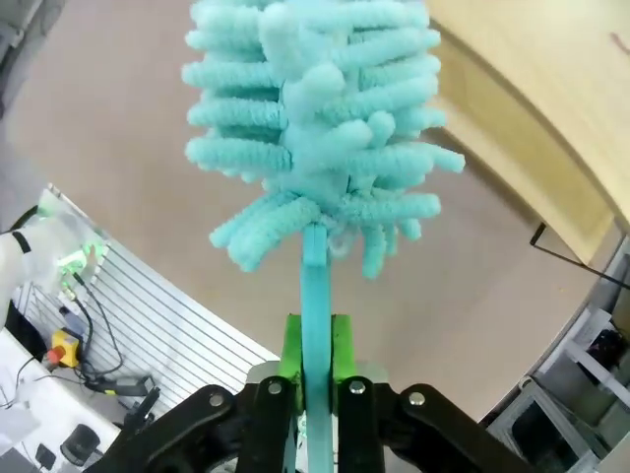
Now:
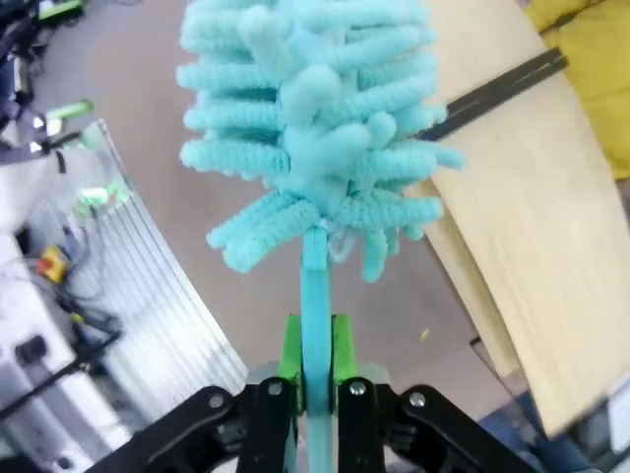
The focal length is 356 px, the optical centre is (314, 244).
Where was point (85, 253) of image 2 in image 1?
[89, 324]
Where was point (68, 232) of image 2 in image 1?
[65, 311]
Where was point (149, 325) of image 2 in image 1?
[185, 370]
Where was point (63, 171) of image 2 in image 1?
[27, 250]
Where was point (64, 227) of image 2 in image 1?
[60, 308]
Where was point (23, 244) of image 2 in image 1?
[32, 346]
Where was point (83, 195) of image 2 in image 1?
[61, 266]
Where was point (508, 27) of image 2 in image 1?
out of view
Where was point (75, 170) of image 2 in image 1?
[41, 244]
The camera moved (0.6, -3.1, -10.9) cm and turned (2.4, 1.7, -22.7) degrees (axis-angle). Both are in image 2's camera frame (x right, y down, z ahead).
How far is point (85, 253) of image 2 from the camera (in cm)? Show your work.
Same point in image 1: (89, 324)
Lens distortion: too large to triangulate
Depth ≈ 86.3 cm
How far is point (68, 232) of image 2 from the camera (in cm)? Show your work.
Same point in image 1: (65, 311)
Lens distortion: too large to triangulate
Depth ≈ 85.9 cm
